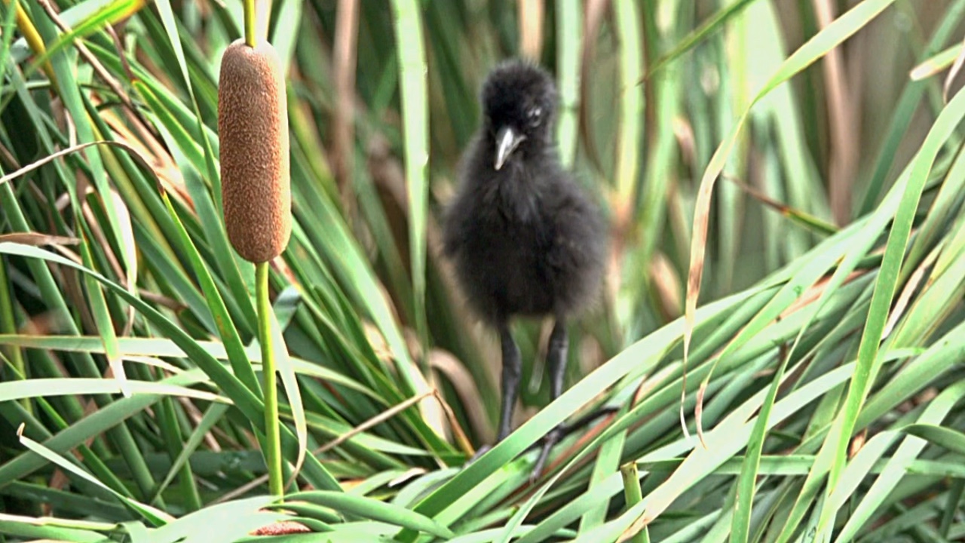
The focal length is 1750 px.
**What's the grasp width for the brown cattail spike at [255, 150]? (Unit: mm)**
23 mm wide.

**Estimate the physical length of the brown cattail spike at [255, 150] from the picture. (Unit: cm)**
About 7.8 cm.

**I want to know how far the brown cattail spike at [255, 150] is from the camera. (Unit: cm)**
61.6 cm from the camera.

